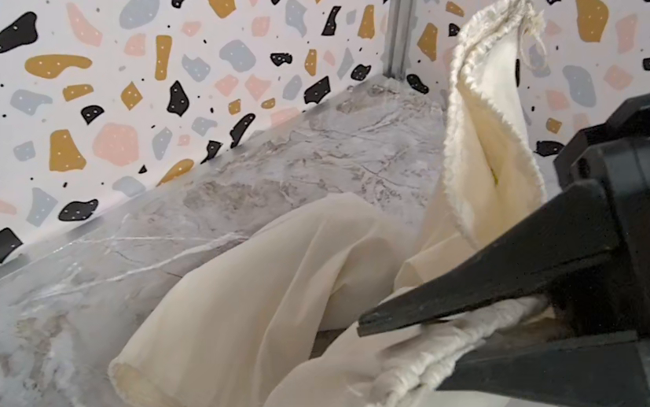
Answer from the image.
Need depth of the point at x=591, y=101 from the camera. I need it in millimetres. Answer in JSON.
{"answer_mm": 743}
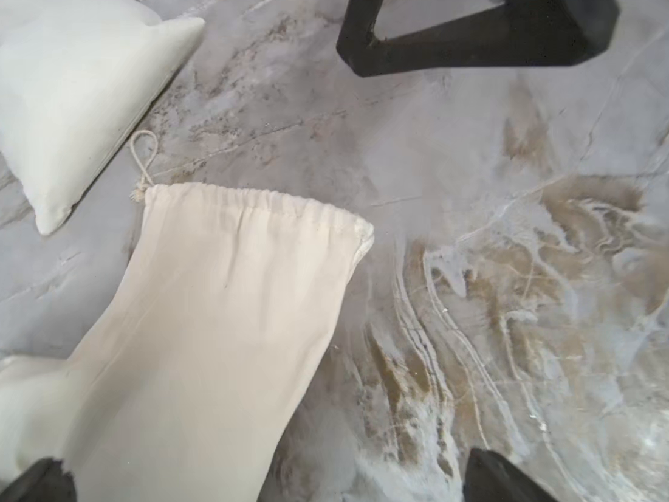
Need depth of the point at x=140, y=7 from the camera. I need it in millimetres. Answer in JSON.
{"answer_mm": 274}
